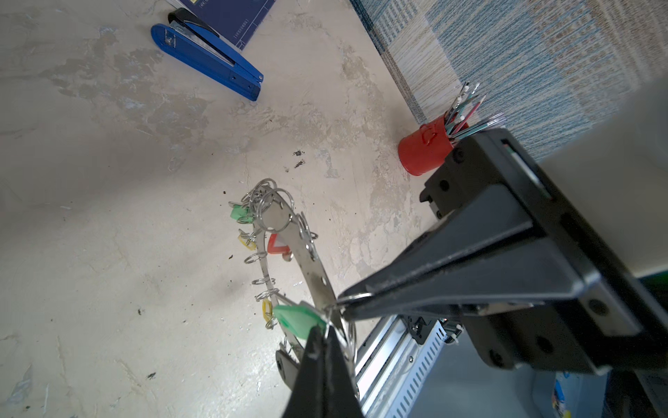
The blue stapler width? The blue stapler measures 5.6cm across.
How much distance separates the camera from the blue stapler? The blue stapler sits 32.9cm from the camera.
